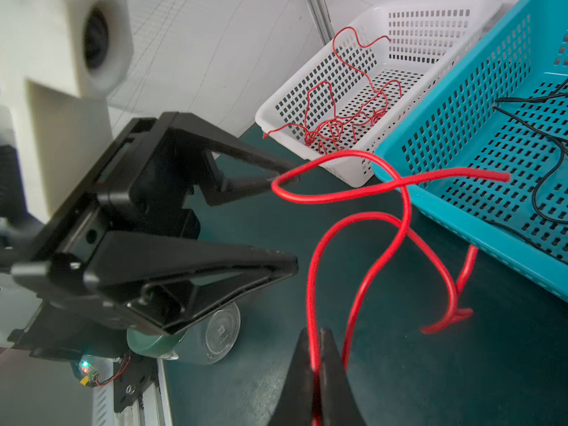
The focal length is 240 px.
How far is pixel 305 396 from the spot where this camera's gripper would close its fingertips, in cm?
3.1

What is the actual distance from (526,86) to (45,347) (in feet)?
2.46

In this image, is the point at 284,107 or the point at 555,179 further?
the point at 284,107

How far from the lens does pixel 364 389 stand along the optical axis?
0.24 meters

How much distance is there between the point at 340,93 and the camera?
50.2 cm

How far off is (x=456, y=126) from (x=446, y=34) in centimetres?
21.0

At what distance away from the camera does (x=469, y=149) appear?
0.30 metres

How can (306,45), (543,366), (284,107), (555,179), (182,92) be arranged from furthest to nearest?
1. (306,45)
2. (182,92)
3. (284,107)
4. (555,179)
5. (543,366)

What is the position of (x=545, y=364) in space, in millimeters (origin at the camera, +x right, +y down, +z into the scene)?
(224, 123, 180)

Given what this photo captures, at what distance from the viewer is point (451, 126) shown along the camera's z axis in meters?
0.28

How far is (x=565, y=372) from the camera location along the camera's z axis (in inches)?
6.76

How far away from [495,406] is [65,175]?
0.33 m

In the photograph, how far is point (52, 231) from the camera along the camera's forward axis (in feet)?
0.36

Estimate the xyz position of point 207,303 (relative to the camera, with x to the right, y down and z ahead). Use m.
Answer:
(-0.041, 0.047, 0.143)

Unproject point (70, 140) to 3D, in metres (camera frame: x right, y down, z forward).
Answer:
(-0.087, -0.029, 0.112)

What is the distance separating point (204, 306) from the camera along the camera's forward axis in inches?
5.64

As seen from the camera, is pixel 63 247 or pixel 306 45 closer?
pixel 63 247

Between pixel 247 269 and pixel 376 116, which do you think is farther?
pixel 376 116

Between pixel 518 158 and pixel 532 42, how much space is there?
0.534 feet

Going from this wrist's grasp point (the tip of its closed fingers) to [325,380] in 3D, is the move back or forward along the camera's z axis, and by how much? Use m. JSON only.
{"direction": "back", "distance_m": 0.026}

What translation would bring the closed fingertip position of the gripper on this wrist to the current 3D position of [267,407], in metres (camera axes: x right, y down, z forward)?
(-0.029, 0.164, 0.195)

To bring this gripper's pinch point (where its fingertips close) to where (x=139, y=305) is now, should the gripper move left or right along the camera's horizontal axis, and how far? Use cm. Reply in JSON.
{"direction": "left", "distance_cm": 8.1}

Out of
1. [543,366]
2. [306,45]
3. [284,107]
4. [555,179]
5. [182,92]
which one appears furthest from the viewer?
[306,45]

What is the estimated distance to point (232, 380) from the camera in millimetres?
332

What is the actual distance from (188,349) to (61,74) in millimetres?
297

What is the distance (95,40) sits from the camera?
8.3cm

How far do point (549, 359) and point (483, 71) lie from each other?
301mm
